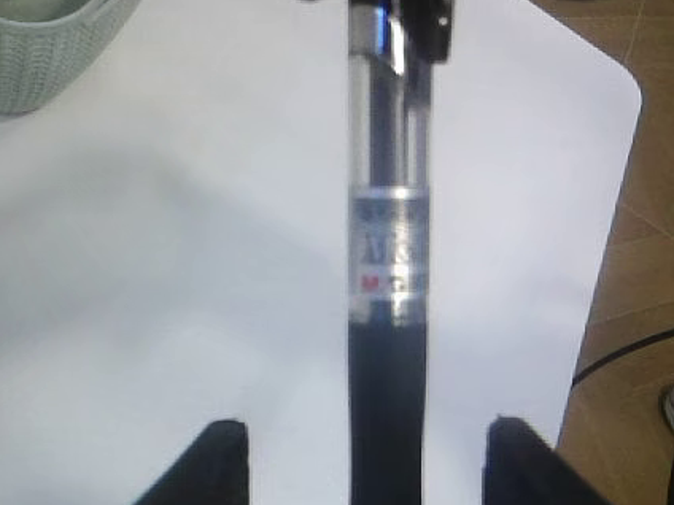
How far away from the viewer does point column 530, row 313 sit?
51.0 centimeters

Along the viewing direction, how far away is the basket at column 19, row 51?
36.3 centimeters

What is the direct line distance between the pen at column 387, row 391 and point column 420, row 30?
4.5 centimeters

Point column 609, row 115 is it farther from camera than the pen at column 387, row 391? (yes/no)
Yes

